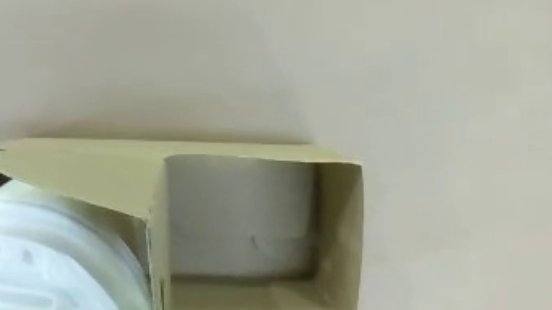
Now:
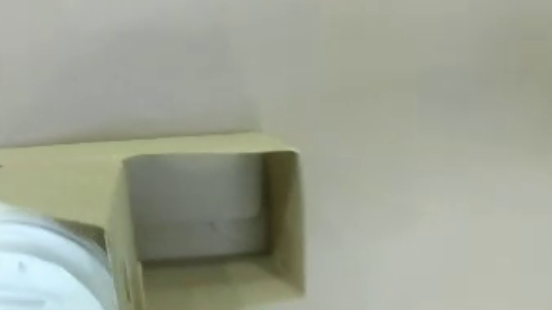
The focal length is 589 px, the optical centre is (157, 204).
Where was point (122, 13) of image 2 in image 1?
[546, 254]
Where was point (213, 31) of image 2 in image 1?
out of view
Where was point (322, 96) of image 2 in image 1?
out of view
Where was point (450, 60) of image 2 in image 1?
out of view
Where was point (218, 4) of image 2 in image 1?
out of view
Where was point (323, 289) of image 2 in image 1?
out of view
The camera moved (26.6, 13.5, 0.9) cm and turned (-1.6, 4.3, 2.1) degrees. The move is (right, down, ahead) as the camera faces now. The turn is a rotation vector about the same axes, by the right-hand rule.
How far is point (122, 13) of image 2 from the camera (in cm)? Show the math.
Same point in image 1: (546, 254)
Lens distortion: too large to triangulate
Estimated depth ≈ 35.7 cm
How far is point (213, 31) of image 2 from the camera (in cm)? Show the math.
Same point in image 1: out of view, so can't triangulate
Estimated depth ≈ 36.2 cm
